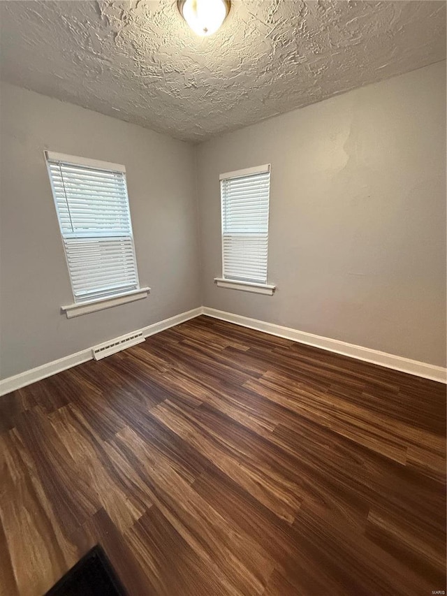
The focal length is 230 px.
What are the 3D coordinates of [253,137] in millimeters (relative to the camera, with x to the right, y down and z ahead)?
(339, -1828, 2598)

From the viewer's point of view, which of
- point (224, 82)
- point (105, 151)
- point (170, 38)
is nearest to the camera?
point (170, 38)

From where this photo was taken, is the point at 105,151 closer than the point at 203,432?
No

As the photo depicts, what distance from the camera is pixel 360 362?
2297mm

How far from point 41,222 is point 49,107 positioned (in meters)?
0.98

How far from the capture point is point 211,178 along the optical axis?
3.11 meters

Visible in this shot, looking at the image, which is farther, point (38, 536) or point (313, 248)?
point (313, 248)

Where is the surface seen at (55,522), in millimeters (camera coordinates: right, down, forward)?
(-815, 1087, 1103)

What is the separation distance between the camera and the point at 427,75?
1.68 m

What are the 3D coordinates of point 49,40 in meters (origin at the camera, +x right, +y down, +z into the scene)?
(-1.05, -1.55, 1.37)

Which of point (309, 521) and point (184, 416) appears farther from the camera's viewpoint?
point (184, 416)

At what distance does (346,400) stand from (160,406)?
1.48 meters

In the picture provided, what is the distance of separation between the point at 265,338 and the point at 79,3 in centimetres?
294

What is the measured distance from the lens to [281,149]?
7.98ft

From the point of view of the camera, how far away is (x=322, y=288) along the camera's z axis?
249 centimetres

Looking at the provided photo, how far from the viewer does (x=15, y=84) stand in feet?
5.81

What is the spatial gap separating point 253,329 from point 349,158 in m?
2.15

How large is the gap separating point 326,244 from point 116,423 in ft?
8.13

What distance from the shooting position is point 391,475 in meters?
1.26

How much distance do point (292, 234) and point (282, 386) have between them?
162cm

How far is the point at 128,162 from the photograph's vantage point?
2527mm

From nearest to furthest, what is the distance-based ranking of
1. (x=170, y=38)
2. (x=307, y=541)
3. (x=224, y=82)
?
(x=307, y=541) < (x=170, y=38) < (x=224, y=82)

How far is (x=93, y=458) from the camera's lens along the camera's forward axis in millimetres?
1410
